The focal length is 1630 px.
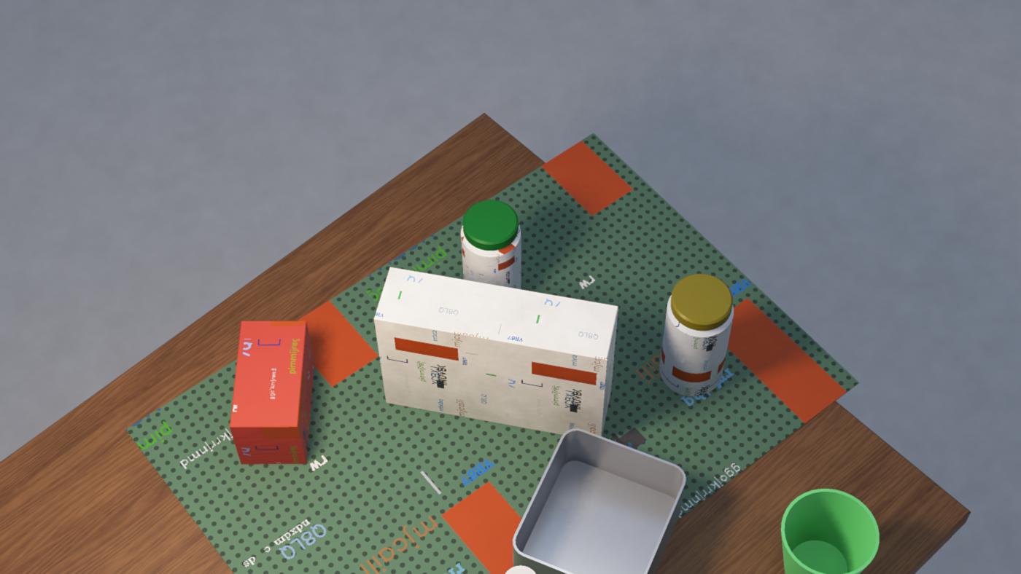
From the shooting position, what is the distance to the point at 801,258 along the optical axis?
274.2cm

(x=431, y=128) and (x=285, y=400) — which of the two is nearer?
(x=285, y=400)

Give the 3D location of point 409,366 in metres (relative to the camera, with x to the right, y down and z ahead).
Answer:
(-0.099, 0.078, 1.595)

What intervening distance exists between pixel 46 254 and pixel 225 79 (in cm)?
47.3

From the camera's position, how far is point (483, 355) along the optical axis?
154.7 centimetres

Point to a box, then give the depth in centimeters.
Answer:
(273, 392), 158.4 centimeters

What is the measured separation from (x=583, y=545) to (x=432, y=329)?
258 mm

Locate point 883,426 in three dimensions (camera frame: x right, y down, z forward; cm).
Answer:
(58.6, 21.9, 256.1)

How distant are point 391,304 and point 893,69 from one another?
1698 millimetres

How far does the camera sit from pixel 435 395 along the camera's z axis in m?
1.630

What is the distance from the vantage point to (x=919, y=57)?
2.990 meters

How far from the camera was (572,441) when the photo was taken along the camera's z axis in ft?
5.218

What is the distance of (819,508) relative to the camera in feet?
5.036

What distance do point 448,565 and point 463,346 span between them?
0.213m

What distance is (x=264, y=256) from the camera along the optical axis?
2755 millimetres

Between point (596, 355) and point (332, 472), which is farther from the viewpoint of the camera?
point (332, 472)

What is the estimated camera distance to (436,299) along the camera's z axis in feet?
5.069

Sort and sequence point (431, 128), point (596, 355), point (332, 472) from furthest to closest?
point (431, 128)
point (332, 472)
point (596, 355)
